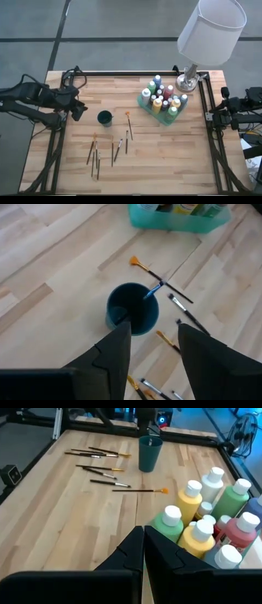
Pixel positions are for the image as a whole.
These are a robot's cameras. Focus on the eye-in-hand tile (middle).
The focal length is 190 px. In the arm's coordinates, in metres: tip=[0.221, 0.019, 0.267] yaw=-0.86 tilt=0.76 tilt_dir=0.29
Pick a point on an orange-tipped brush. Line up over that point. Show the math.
Orange-tipped brush: at (151, 273)
Spot straight below the gripper: (92, 352)
Gap right in the picture: about 0.118 m
Gap up in the picture: about 0.173 m
Picture right, in the arm's axes = (cos(yaw), sin(yaw)) = (cos(-0.86), sin(-0.86)) = (0.652, -0.758)
Picture up, in the arm's axes = (-sin(yaw), cos(yaw)) = (0.758, 0.652)
Move = gap right * picture right + gap up * picture up = 0.118 * (0.652, -0.758) + 0.173 * (0.758, 0.652) = (0.208, 0.023) m
New position = tip + move = (0.221, 0.019) + (0.208, 0.023) = (0.429, 0.042) m
Length of the move = sqrt(0.208^2 + 0.023^2) = 0.209 m
Lined up before moving (within 0.02 m)? 0.209 >= 0.02, so no
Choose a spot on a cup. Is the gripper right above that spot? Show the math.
Cup: at (132, 309)
Spot straight below the gripper: (92, 352)
Gap right in the picture: about 0.067 m
Gap up in the picture: about 0.081 m
Picture right, in the arm's axes = (cos(yaw), sin(yaw)) = (cos(-0.86), sin(-0.86)) = (0.652, -0.758)
Picture up, in the arm's axes = (-sin(yaw), cos(yaw)) = (0.758, 0.652)
Move = gap right * picture right + gap up * picture up = 0.067 * (0.652, -0.758) + 0.081 * (0.758, 0.652) = (0.105, 0.002) m
New position = tip + move = (0.221, 0.019) + (0.105, 0.002) = (0.326, 0.021) m
Length of the move = sqrt(0.105^2 + 0.002^2) = 0.105 m
Lined up (within 0.02 m)? 0.105 >= 0.02, so no
